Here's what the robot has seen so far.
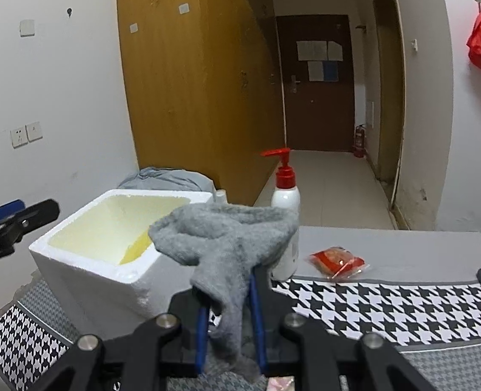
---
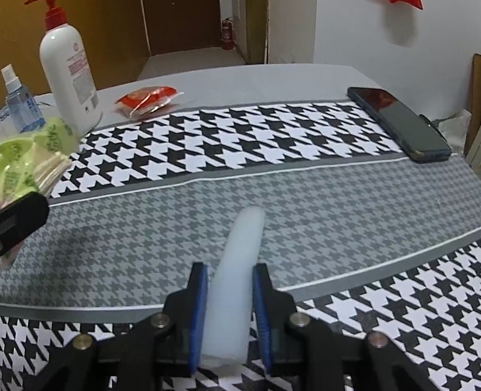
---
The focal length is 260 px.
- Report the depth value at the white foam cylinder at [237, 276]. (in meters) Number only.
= 0.12
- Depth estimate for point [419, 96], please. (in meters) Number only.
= 1.31
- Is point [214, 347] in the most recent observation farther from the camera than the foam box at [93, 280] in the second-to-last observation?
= no
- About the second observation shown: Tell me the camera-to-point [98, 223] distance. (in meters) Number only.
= 0.19
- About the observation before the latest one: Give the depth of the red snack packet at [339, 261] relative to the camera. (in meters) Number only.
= 0.39
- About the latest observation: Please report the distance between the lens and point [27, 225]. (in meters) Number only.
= 0.09
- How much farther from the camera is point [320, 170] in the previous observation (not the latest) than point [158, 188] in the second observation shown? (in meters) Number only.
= 2.81
